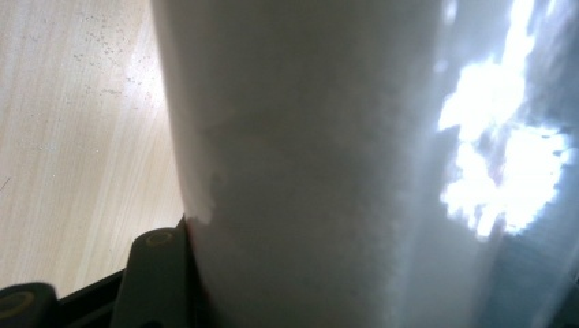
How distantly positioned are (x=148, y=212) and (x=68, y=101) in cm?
16.5

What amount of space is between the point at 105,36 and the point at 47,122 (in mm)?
64

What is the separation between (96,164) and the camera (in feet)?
0.678

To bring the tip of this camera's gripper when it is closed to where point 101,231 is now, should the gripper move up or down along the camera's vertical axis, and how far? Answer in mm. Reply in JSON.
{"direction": "down", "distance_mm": 48}

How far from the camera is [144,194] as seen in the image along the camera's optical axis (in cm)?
28.9

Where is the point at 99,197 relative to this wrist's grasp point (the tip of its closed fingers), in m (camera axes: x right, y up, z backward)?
(-0.150, -0.019, -0.107)

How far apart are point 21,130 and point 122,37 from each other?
0.089 meters

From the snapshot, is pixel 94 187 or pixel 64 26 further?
pixel 94 187

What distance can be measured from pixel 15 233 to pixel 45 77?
8.4 cm

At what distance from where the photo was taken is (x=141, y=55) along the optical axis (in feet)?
0.737

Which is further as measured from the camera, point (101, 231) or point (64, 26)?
point (101, 231)

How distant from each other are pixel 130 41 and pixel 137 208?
0.153 meters

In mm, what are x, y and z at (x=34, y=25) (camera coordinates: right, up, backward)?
(-118, 64, -137)

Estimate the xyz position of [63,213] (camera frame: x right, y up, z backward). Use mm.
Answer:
(-144, -32, -188)

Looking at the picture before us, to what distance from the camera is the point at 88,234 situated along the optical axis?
8.64 inches

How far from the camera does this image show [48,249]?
18.4cm

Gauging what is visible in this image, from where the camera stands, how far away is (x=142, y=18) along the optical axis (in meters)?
0.214

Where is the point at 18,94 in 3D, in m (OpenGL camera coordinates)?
(-0.126, 0.032, -0.138)

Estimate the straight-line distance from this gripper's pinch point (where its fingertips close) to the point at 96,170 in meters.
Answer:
0.174

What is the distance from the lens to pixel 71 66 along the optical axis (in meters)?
0.163

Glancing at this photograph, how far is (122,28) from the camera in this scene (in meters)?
0.195

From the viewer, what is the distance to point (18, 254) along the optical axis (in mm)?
163

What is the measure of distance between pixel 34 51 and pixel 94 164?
86mm
